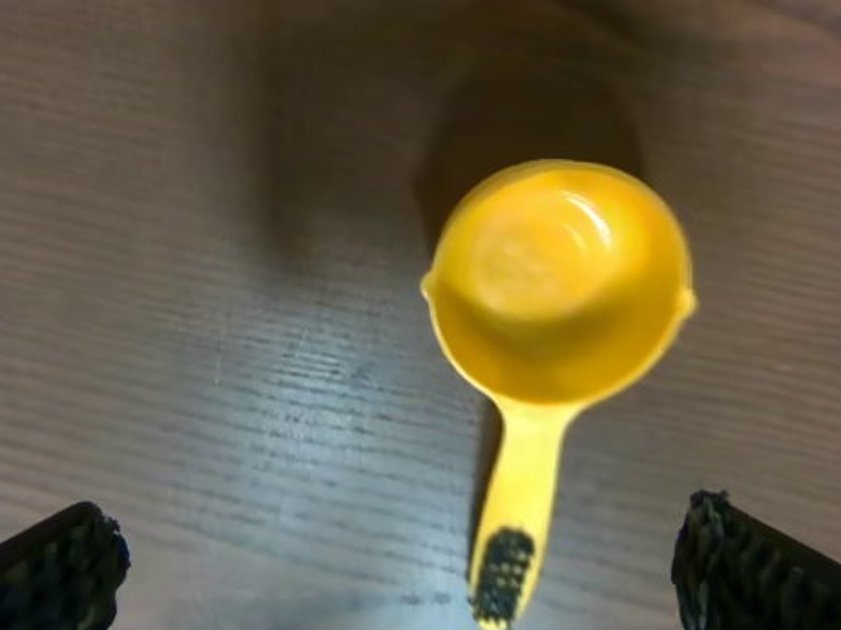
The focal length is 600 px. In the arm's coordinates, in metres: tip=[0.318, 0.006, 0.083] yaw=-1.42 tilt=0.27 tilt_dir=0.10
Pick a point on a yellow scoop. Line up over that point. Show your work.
Yellow scoop: pixel (557, 293)
Going straight down, the gripper lands at: (396, 383)
Offset right in the picture ≈ 0.047 m
Offset up in the picture ≈ 0.029 m
Picture right, in the arm's axes = (cos(yaw), sin(yaw)) = (cos(-1.42), sin(-1.42)) = (0.150, -0.989)
Picture up, in the arm's axes = (-sin(yaw), cos(yaw)) = (0.989, 0.150)
Move = offset right × picture right + offset up × picture up = 0.047 × (0.150, -0.989) + 0.029 × (0.989, 0.150) = (0.036, -0.042) m
New position = tip + move = (0.318, 0.006) + (0.036, -0.042) = (0.354, -0.036) m
Distance to move = √(0.036² + (-0.042)²) = 0.055 m
Lined up to begin with (within 0.02 m)? 0.055 ≥ 0.02, so no
